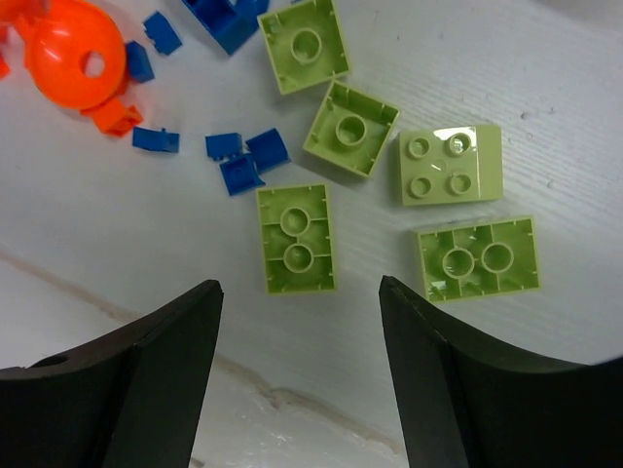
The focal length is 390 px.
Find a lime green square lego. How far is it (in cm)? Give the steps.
Position in the image: (304, 38)
Edges: (270, 55), (342, 32)
Size in pixels = sqrt((342 - 270)^2 + (55 - 32)^2) = 76 px
Physical size ≈ 3.1 cm
Distance = focal length * physical size / size in pixels = 390 * 3.1 / 76 = 15.9 cm
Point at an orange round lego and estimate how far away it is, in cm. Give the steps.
Position in the image: (76, 34)
Edges: (32, 33), (122, 78)
Size in pixels = sqrt((122 - 32)^2 + (78 - 33)^2) = 101 px
Physical size ≈ 4.3 cm
Distance = focal length * physical size / size in pixels = 390 * 4.3 / 101 = 16.6 cm
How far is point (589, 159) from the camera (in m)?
0.173
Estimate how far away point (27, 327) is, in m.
0.208
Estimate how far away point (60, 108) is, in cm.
19.5
